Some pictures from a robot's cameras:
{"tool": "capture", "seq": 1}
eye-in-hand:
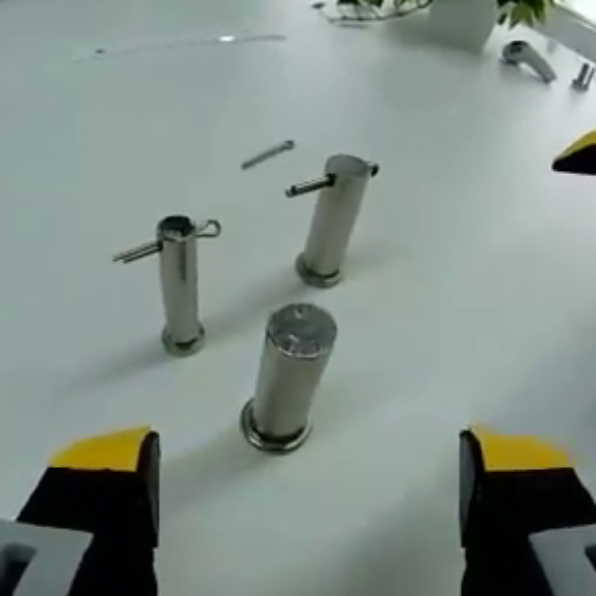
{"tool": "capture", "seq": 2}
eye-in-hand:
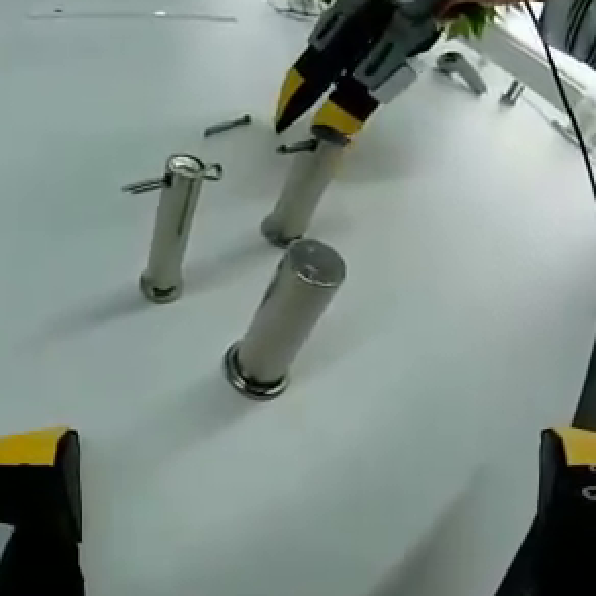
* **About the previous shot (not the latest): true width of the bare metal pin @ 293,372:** 1.7 cm.
